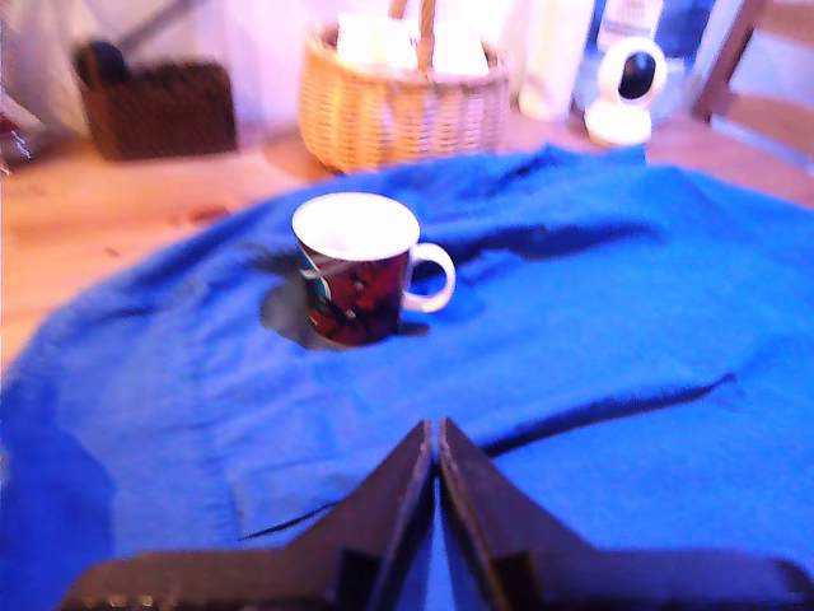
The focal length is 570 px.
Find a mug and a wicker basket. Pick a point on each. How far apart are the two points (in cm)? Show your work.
Mug: pixel (360, 248), depth ≈ 36.2 cm
Wicker basket: pixel (173, 111), depth ≈ 58.8 cm
Offset across the image ≈ 26.6 cm
Depth offset = 58.8 - 36.2 = 22.6 cm
Total distance = √(offset across the image² + depth offset²) = √(26.6² + 22.6²) = 34.9 cm
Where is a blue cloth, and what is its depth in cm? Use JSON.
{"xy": [620, 344], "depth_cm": 41.8}
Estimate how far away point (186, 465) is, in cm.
30.4
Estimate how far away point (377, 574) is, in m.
0.065
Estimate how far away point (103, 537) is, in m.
0.269
